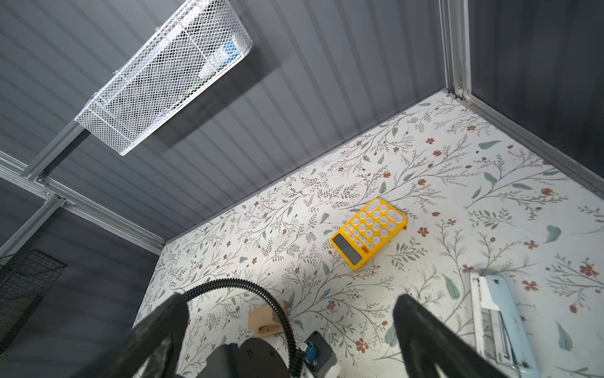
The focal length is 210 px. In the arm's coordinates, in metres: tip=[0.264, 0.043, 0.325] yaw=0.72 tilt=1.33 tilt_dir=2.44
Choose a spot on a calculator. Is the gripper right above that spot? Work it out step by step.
Calculator: pixel (369, 232)
Going straight down, the gripper lands: below the picture
Error right in the picture ≈ 0.003 m
Error up in the picture ≈ 0.210 m
Picture right, in the arm's axes = (cos(yaw), sin(yaw)) = (cos(0.72), sin(0.72)) = (0.752, 0.659)
Picture up, in the arm's axes = (-sin(yaw), cos(yaw)) = (-0.659, 0.752)
Move = error right × picture right + error up × picture up = 0.003 × (0.752, 0.659) + 0.210 × (-0.659, 0.752) = (-0.136, 0.160) m
New position = tip + move = (0.264, 0.043) + (-0.136, 0.160) = (0.128, 0.203) m
Length of the move = √((-0.136)² + 0.160²) = 0.210 m
Lined up (within 0.02 m)? 0.210 ≥ 0.02, so no
